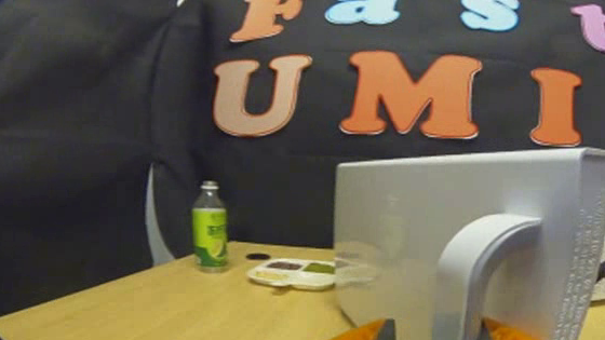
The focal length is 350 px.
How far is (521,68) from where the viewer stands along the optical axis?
0.842 metres

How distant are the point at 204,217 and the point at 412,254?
0.498 meters

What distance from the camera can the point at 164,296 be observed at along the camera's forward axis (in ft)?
1.606

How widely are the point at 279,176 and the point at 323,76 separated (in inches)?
14.27

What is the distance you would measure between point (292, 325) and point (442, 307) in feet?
1.122

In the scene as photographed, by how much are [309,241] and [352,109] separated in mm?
464

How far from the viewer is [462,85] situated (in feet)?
2.923

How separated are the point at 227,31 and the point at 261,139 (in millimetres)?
526

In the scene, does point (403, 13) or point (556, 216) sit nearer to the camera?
point (556, 216)

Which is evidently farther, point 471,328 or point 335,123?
point 335,123

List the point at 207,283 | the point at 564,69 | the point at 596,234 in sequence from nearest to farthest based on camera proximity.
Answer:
the point at 596,234, the point at 207,283, the point at 564,69

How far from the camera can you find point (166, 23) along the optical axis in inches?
51.23

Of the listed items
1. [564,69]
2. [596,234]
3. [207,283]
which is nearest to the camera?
[596,234]

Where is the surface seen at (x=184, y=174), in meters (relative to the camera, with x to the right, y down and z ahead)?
(-0.431, 0.012, 1.197)

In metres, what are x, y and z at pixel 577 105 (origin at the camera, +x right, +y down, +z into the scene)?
(0.816, -0.250, 0.795)

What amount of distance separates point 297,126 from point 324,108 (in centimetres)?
10.0

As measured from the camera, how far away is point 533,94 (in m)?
0.834

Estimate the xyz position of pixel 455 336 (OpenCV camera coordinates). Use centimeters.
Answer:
(5.2, 7.2, 10.6)

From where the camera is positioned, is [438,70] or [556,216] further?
[438,70]

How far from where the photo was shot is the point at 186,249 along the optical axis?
1184mm

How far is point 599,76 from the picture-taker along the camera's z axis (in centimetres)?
76.7

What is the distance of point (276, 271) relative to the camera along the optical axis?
0.638m

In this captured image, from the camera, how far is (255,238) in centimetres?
109.6
